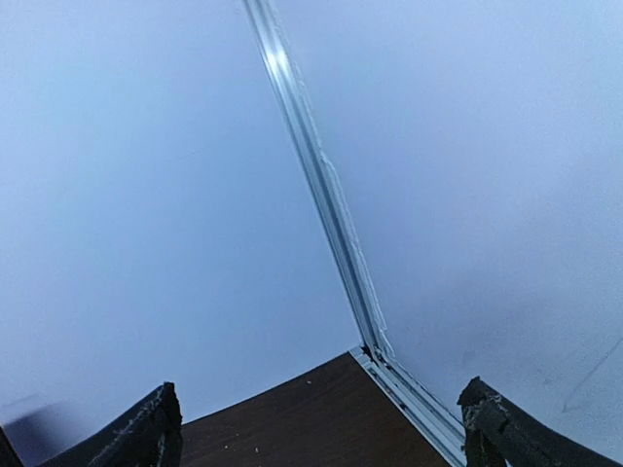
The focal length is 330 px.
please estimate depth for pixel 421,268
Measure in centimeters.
32.7 cm
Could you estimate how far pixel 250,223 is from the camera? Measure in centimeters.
49.2 cm
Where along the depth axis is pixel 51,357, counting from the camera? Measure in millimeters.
423 mm
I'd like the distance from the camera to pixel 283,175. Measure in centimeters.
49.2 cm
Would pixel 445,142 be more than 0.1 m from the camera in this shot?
yes
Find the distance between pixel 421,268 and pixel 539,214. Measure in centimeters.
17.3 cm
